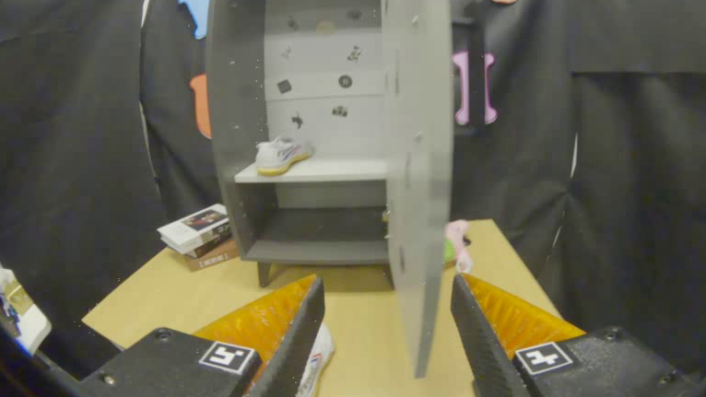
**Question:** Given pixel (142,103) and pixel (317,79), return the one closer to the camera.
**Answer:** pixel (317,79)

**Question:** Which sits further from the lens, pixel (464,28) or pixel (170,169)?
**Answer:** pixel (170,169)

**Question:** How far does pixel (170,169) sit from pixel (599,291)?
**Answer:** 184.7 centimetres

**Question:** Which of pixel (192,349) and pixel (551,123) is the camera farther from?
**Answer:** pixel (551,123)

